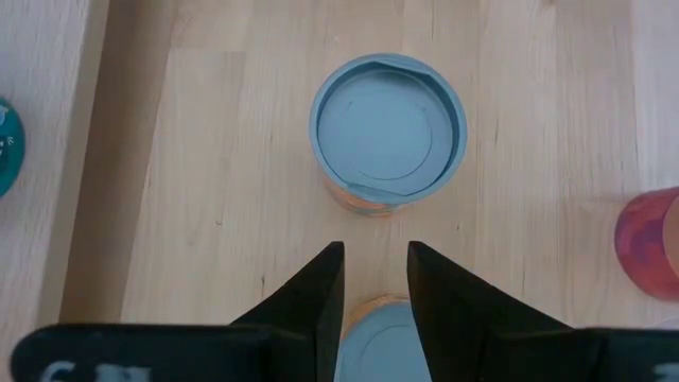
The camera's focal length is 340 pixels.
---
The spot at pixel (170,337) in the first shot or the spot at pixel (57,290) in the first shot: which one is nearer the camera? The spot at pixel (170,337) in the first shot.
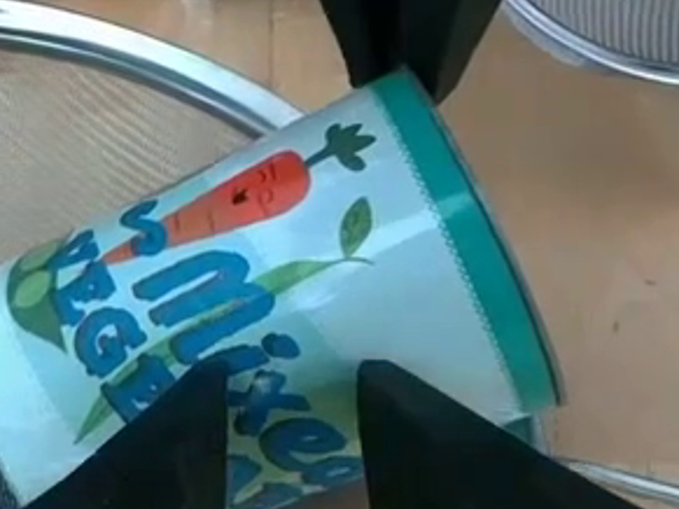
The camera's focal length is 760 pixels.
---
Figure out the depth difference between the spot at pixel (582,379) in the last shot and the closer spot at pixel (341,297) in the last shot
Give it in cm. 6.1 cm.
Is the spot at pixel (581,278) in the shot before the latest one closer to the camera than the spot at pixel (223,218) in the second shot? No.
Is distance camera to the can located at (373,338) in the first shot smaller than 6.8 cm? No.
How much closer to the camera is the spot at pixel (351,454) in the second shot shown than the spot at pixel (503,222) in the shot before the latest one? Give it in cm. 7.0 cm.
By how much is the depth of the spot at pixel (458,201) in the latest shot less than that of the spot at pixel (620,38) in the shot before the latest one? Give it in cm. 10.2 cm.
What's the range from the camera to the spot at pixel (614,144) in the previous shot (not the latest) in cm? 19.9 cm.
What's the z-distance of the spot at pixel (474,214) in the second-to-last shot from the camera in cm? 19.2 cm.
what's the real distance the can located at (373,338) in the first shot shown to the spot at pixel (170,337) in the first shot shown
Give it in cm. 13.7 cm.
